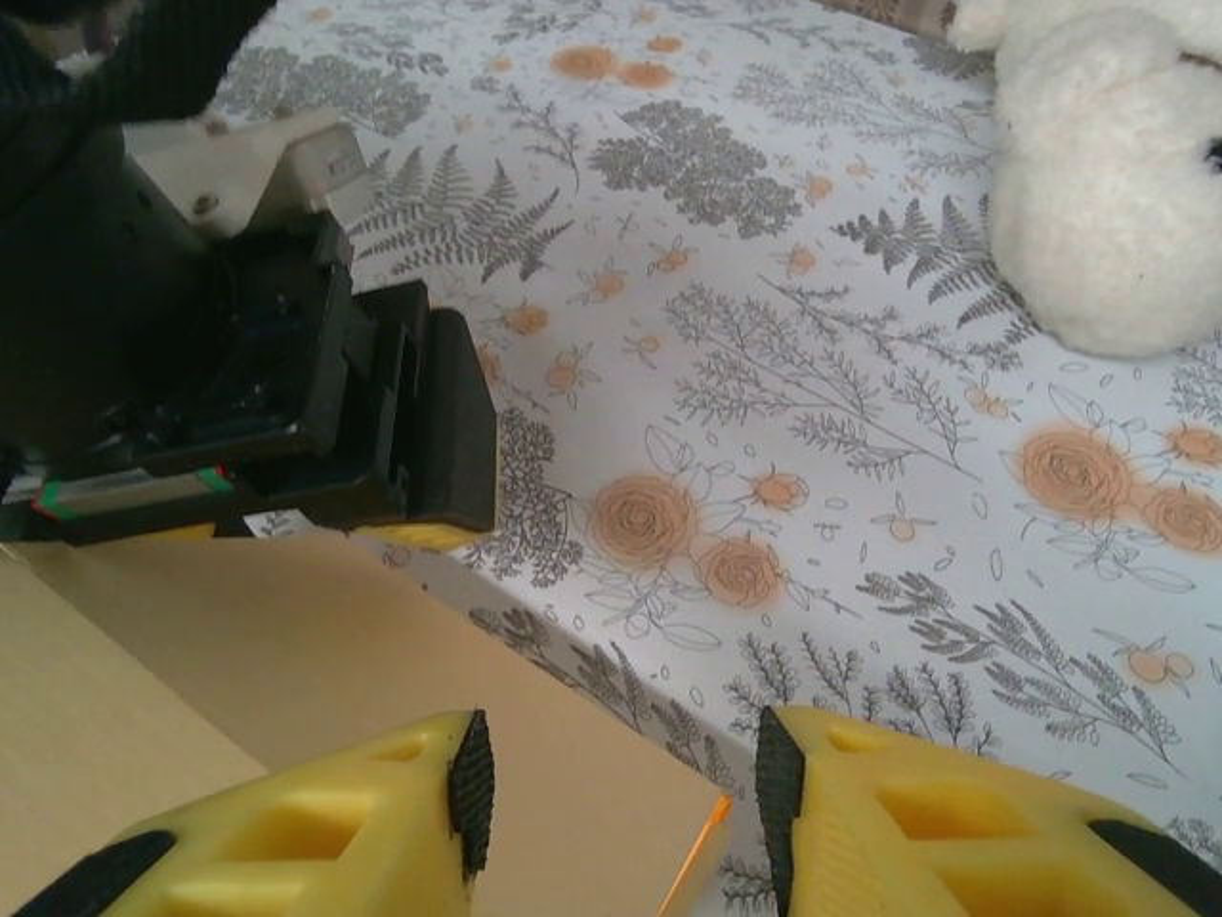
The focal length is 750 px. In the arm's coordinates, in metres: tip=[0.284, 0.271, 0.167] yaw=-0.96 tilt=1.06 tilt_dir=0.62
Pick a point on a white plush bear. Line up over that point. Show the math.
White plush bear: at (1104, 205)
Where the gripper would land: (632, 880)
Offset right in the picture ≈ 0.182 m
Offset up in the picture ≈ 0.207 m
Picture right, in the arm's axes = (cos(yaw), sin(yaw)) = (cos(-0.96), sin(-0.96)) = (0.574, -0.819)
Picture up, in the arm's axes = (-sin(yaw), cos(yaw)) = (0.819, 0.574)
Move = offset right × picture right + offset up × picture up = 0.182 × (0.574, -0.819) + 0.207 × (0.819, 0.574) = (0.274, -0.030) m
New position = tip + move = (0.284, 0.271) + (0.274, -0.030) = (0.558, 0.241) m
Distance to move = √(0.274² + (-0.030)²) = 0.276 m
Lined up before moving (within 0.02 m)? 0.276 ≥ 0.02, so no
